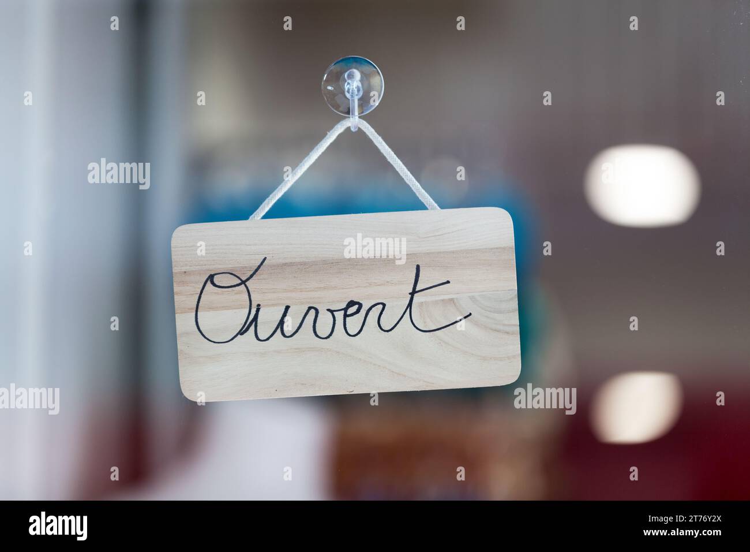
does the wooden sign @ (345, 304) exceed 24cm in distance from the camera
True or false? true
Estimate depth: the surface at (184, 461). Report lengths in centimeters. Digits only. 59
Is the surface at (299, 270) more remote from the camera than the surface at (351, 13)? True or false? false
